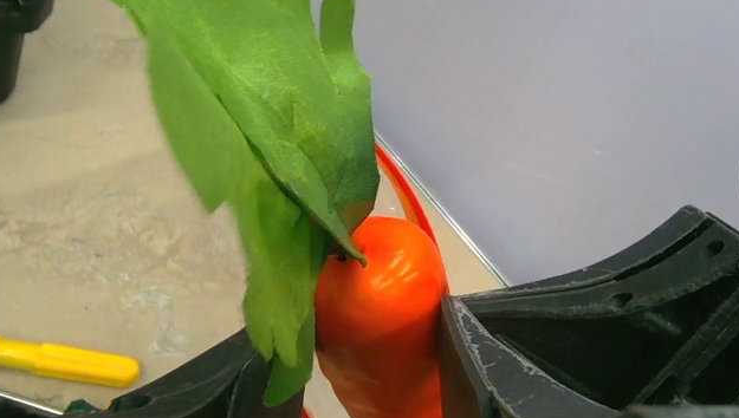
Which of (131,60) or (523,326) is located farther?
(131,60)

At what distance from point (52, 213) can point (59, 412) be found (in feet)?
0.474

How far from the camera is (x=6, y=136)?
39.8 cm

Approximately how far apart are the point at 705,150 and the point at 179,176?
50.5cm

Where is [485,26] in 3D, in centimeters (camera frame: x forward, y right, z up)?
(58.7, 13.5, 21.2)

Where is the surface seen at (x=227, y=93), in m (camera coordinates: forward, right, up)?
(0.091, -0.025, 0.020)

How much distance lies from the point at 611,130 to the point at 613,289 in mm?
423

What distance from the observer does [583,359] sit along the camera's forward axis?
177 millimetres

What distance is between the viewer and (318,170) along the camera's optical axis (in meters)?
0.114

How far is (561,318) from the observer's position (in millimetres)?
175

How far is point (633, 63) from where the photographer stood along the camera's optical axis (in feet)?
1.657

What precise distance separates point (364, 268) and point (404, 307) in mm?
14

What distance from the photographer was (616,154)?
54.4 centimetres

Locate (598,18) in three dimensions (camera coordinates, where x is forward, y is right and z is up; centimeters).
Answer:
(51.2, 23.6, 19.6)

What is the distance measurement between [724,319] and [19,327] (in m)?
0.373

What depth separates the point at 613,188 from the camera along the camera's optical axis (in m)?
0.557

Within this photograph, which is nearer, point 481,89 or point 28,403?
point 28,403

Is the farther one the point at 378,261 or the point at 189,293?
the point at 189,293

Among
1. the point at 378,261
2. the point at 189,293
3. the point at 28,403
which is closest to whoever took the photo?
the point at 378,261

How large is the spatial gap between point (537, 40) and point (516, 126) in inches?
3.95

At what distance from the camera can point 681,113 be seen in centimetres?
49.4

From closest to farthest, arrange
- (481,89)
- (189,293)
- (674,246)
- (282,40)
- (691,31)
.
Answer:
(282,40) < (674,246) < (189,293) < (691,31) < (481,89)

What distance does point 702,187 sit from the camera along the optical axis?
502mm
